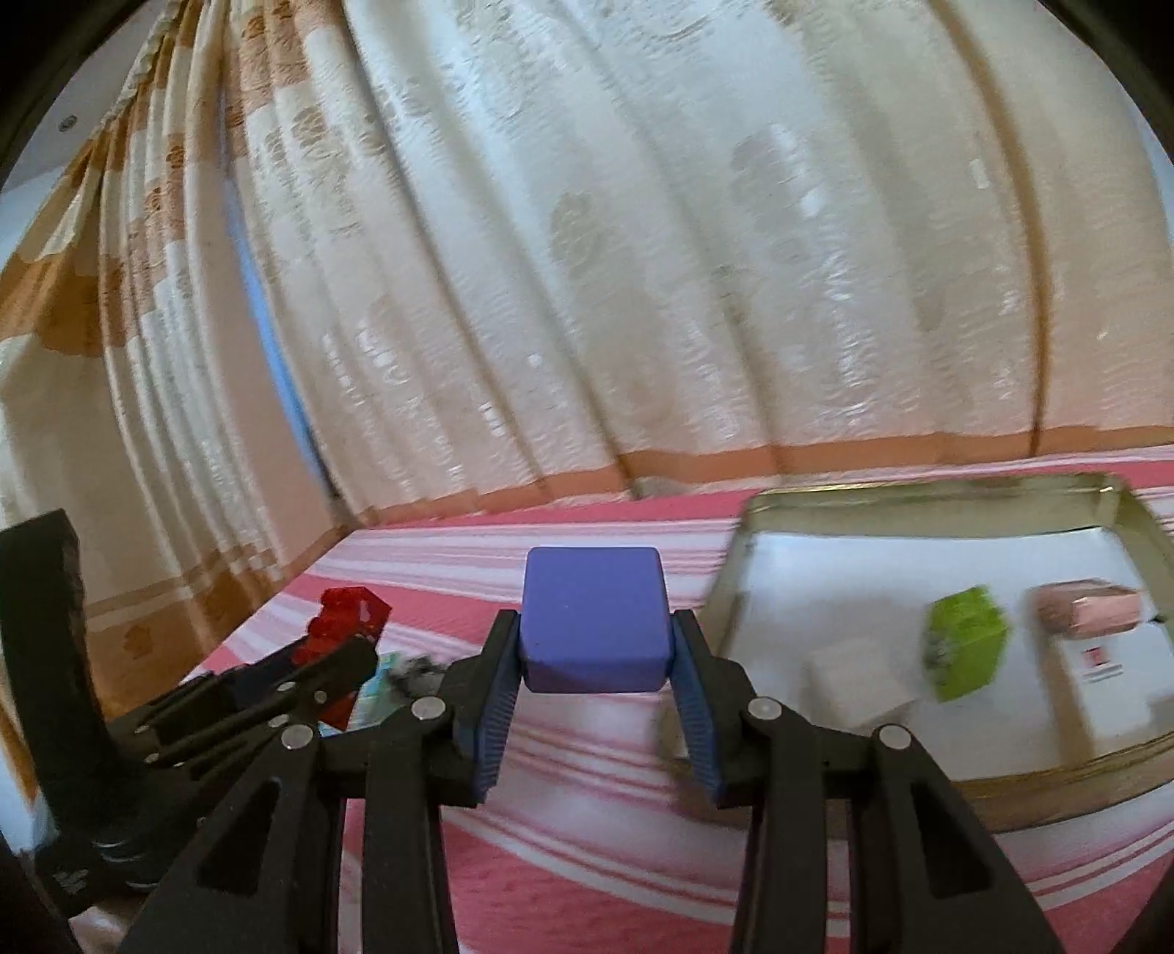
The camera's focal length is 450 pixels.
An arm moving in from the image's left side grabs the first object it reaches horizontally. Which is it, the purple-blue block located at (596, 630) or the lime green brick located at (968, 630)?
the purple-blue block
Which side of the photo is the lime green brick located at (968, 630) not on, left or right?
left
